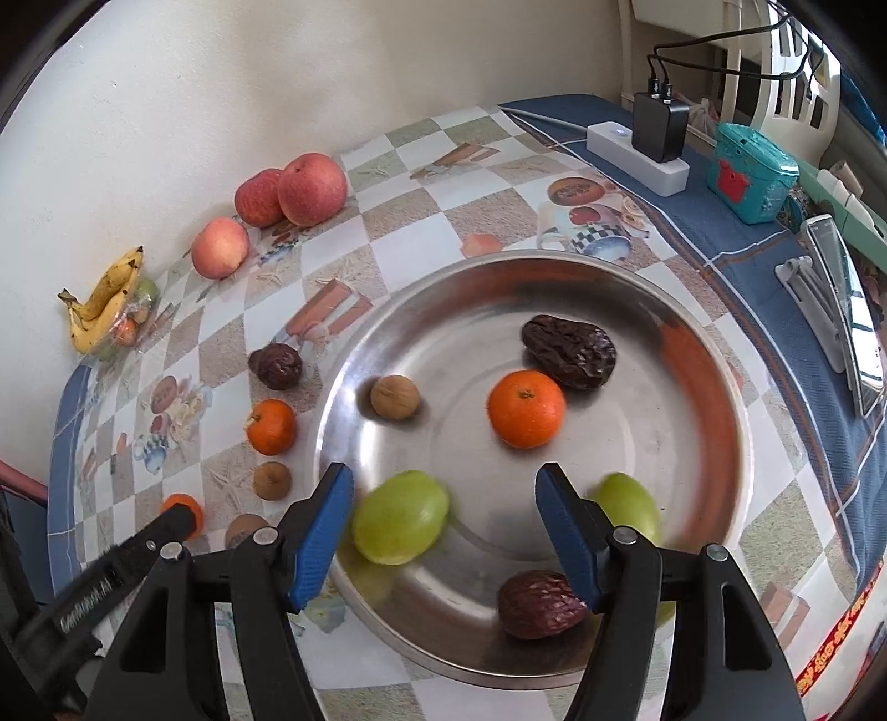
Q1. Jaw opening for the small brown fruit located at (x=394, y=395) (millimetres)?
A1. Looks like 29 mm.

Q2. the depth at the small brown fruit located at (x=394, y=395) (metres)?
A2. I'd estimate 0.183 m.

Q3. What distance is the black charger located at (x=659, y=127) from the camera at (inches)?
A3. Around 7.3 in.

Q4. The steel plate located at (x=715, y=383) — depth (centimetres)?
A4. The depth is 13.6 cm.

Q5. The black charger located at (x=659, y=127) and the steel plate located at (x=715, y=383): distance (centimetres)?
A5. Roughly 23.1 cm.

